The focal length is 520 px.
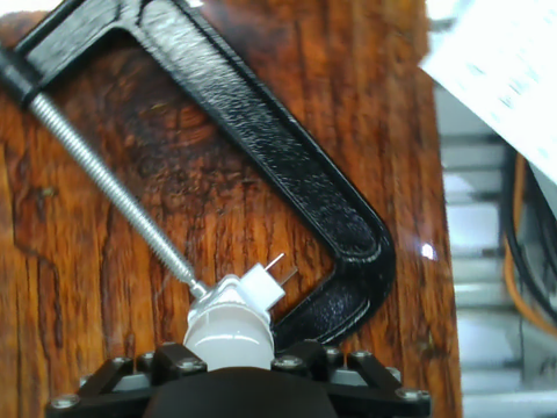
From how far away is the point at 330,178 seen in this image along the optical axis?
36.4cm

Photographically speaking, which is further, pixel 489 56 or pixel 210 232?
pixel 210 232

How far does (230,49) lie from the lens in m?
0.357

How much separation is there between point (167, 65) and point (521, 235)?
0.274 metres

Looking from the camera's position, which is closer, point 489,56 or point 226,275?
point 489,56

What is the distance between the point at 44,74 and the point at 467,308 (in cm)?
33.3

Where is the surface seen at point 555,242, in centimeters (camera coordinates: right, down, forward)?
(18.9, 2.3, 37.2)

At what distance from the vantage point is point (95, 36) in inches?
13.47

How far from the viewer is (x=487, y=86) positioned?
297 mm

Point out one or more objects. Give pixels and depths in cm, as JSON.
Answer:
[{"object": "black C-clamp", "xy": [269, 151], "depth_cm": 36.1}, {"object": "light bulb", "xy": [226, 332], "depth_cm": 24.1}, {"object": "wooden table", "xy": [107, 347], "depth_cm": 36.7}]

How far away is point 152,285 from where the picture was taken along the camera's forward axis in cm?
36.8

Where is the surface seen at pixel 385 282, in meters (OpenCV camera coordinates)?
(0.074, 0.051, 0.367)

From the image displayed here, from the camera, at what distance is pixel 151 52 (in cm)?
35.2

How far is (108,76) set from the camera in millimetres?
361

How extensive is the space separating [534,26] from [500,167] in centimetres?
11.4

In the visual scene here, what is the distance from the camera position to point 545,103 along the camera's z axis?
0.978 ft

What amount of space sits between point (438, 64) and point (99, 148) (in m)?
0.227

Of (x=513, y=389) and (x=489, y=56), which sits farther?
(x=513, y=389)
